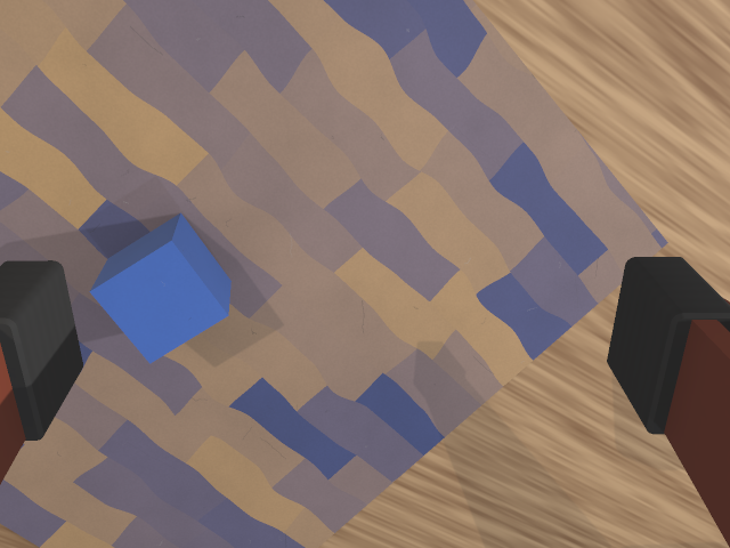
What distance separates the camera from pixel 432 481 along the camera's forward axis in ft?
0.967

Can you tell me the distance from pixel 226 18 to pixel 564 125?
118 millimetres

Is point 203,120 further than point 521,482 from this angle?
No

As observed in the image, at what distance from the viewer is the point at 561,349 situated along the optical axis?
0.281m

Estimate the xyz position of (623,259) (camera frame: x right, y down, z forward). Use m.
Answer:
(0.098, -0.005, 0.269)

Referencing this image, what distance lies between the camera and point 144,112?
0.737ft

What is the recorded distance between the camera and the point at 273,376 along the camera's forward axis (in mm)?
265

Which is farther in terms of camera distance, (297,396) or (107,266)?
(297,396)

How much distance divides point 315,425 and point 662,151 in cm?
16.4

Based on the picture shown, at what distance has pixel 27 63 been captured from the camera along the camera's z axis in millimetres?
215

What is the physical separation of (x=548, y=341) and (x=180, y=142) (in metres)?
0.156

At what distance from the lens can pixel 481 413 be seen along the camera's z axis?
286 mm

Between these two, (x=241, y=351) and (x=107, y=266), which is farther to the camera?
(x=241, y=351)

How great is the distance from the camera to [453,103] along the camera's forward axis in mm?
238

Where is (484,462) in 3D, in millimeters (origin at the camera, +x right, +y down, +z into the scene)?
(50, 78, 295)

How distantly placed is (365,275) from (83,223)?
98 millimetres

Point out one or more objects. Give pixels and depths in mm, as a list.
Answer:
- cube (163, 289): 216 mm

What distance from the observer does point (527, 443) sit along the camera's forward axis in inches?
11.60
